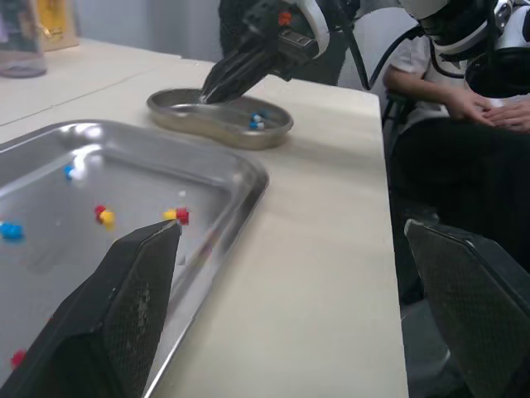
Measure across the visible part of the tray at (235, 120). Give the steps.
True size ≈ 15.6 cm
Edge pixels: (150, 108), (289, 129)
Size in the image = √((289 - 150)² + (129 - 108)²) = 141 px
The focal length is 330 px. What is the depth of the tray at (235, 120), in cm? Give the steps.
Distance = focal length × true size / size in the image = 330 × 15.6 / 141 = 36.5 cm
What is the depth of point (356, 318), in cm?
19.3
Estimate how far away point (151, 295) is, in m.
0.08
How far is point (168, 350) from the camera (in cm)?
13.6
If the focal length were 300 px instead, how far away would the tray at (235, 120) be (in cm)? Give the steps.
Distance = focal length × true size / size in the image = 300 × 15.6 / 141 = 33.2 cm
